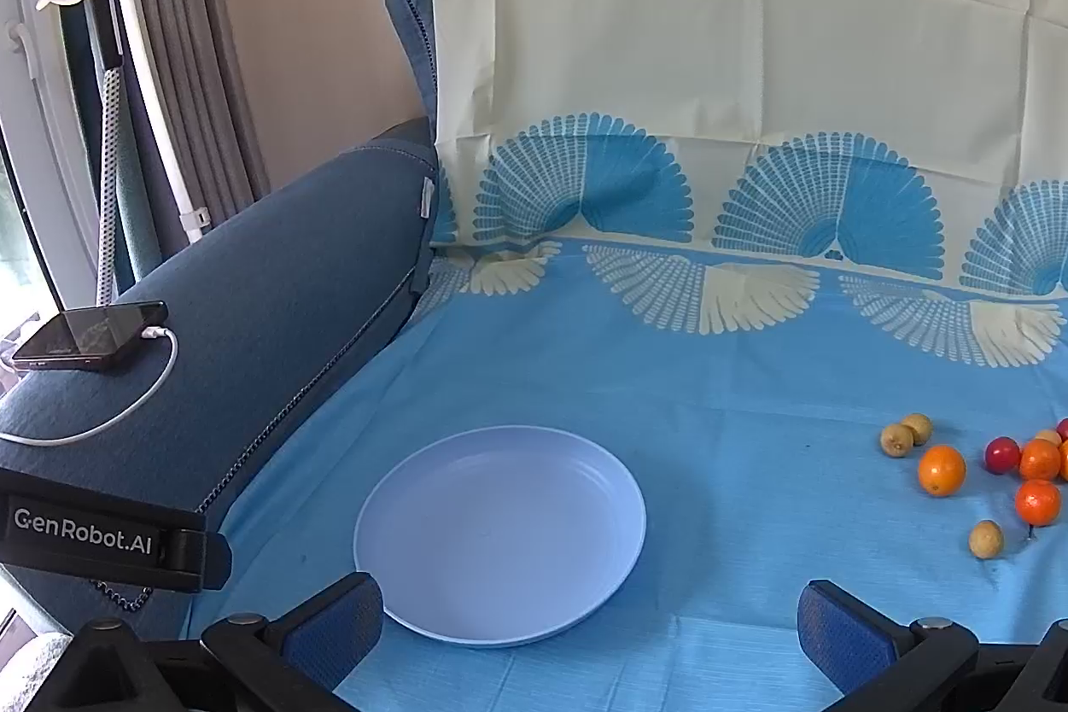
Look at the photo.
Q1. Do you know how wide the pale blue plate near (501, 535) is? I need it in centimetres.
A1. roughly 19.1cm

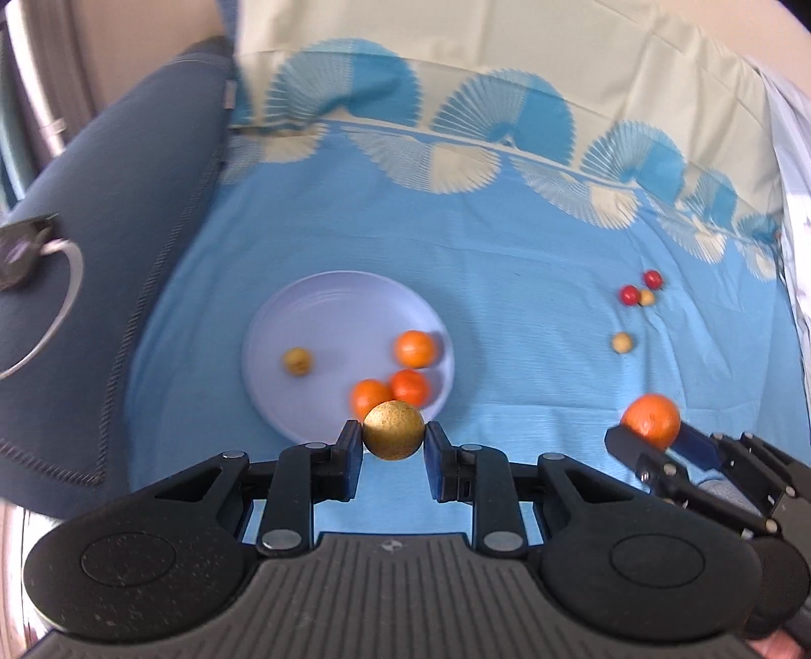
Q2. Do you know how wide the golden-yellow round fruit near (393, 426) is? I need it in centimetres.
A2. roughly 2.2cm

